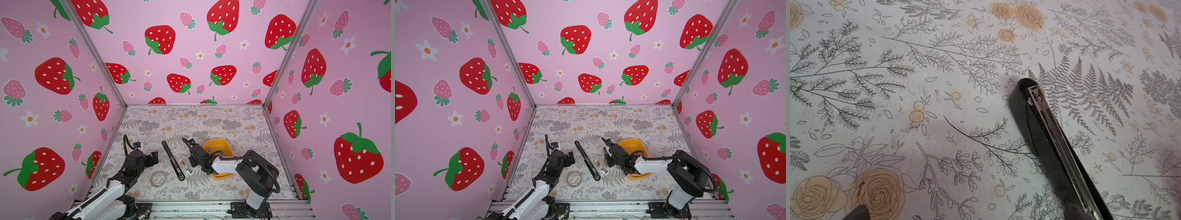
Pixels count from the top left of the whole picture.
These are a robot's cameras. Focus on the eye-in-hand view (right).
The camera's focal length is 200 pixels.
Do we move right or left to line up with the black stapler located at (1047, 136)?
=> Right
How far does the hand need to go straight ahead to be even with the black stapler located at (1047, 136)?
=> 3.1 in
